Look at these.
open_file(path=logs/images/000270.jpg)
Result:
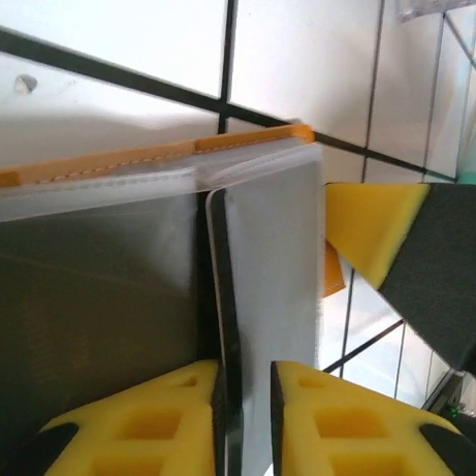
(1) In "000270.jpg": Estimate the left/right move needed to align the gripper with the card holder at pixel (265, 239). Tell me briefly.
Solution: Approximately 0.4 cm to the right.
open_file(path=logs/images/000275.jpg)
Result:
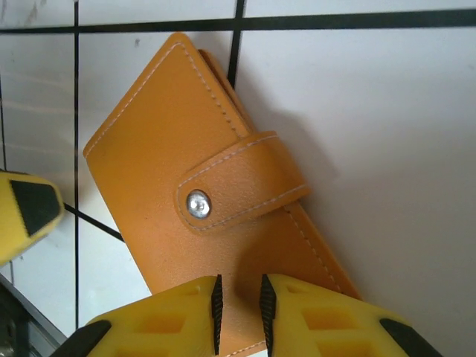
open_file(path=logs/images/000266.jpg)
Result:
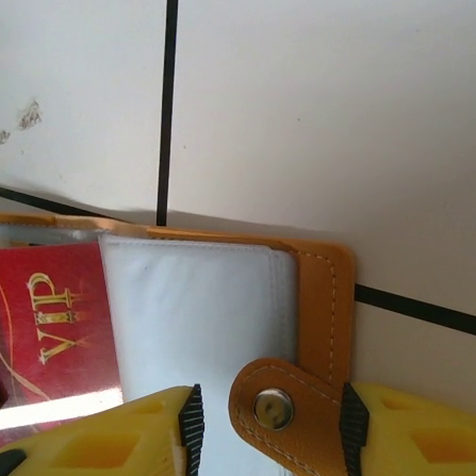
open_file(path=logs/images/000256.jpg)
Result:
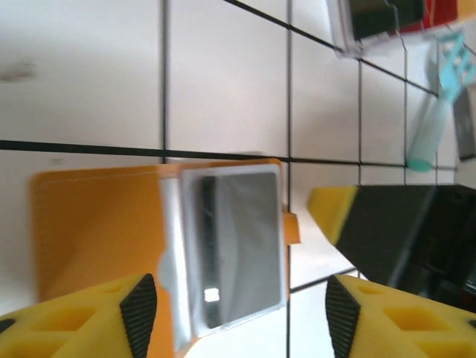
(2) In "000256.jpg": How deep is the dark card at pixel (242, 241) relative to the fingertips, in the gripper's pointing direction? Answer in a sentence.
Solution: The dark card at pixel (242, 241) is 7.6 cm ahead.
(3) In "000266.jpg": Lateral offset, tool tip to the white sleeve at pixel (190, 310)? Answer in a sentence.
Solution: My estimate is 2.1 cm to the left.
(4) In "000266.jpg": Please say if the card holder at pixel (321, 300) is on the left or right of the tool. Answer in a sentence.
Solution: That's right.
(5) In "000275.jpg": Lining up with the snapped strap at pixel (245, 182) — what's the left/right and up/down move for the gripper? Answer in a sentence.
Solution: You'd go 0.0 cm to the right and 3.4 cm up.
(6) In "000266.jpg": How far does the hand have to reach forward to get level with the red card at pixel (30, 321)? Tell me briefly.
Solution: 3.9 cm or so.
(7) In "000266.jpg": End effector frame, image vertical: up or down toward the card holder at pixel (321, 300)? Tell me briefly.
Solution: In the picture, up.
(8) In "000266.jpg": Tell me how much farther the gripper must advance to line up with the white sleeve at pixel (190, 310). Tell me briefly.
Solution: Approx. 2.4 cm.
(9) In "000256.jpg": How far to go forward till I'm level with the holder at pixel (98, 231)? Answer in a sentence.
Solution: The holder at pixel (98, 231) is 3.8 cm ahead.
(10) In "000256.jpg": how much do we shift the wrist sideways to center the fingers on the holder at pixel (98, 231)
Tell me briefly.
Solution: Roughly 6.4 cm to the left.
